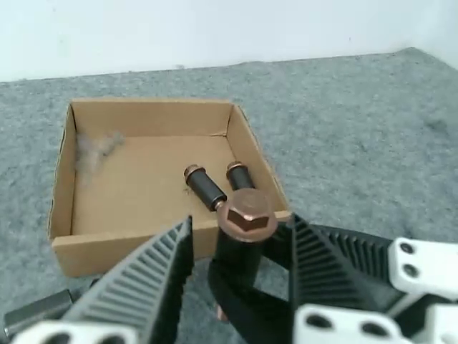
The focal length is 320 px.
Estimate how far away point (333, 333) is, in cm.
6.8
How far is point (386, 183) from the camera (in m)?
0.36
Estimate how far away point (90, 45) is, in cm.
42.8
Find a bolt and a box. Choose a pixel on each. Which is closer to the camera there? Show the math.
Bolt: at (204, 188), depth: about 28.7 cm
Box: at (144, 107), depth: about 33.1 cm
Comparison: 28.7 < 33.1
Answer: bolt
